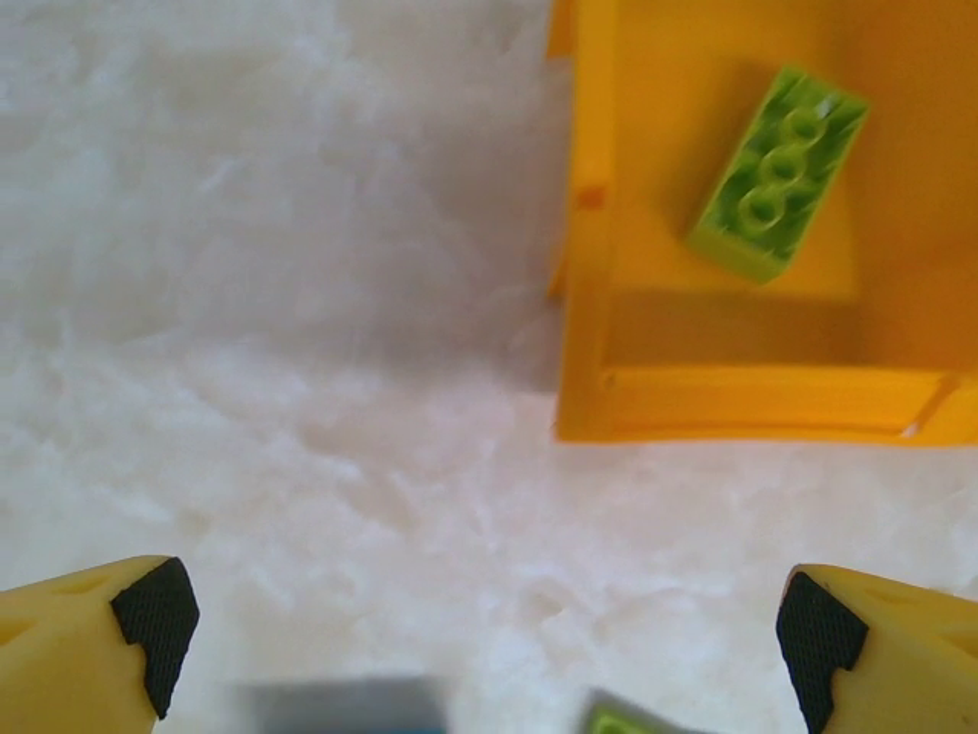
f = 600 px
Question: Assuming grippers parked at each side edge of the image and the closer one picks things up, will the left gripper pick up the orange bin seen at (853, 347)?
Answer: no

Question: After spinning the image a full circle, would the orange bin seen at (853, 347) lie right or left of centre?
Answer: right

